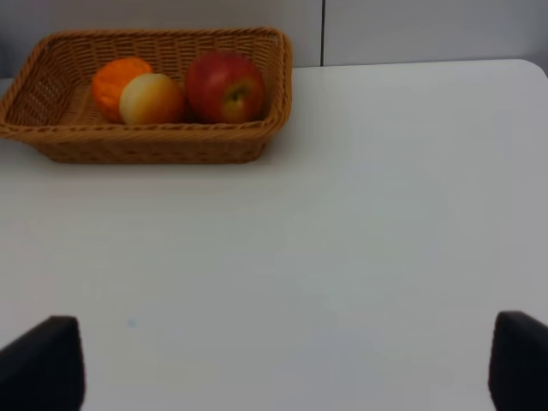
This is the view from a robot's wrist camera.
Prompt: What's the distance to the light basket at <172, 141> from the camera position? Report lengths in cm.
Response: 49.9 centimetres

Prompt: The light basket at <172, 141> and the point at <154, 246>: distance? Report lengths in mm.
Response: 102 millimetres

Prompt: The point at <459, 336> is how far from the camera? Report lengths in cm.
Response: 41.3 centimetres

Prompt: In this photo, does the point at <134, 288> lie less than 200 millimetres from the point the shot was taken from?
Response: nope

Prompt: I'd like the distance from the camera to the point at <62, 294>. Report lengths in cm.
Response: 45.3 centimetres

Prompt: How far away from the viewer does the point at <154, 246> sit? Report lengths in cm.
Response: 48.8 centimetres

